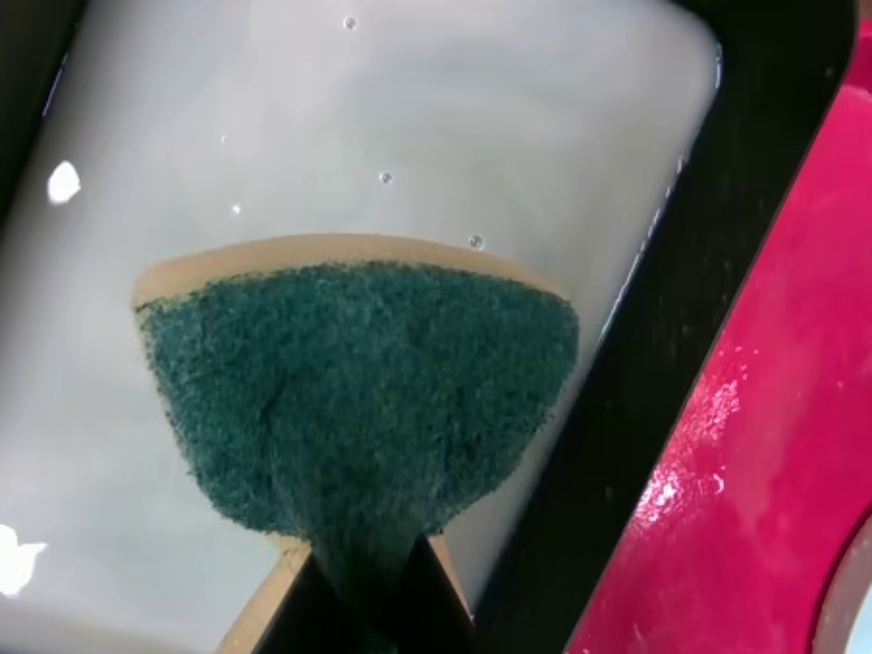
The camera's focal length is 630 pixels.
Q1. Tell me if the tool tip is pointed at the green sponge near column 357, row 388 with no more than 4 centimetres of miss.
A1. yep

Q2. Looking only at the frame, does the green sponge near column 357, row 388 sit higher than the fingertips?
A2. yep

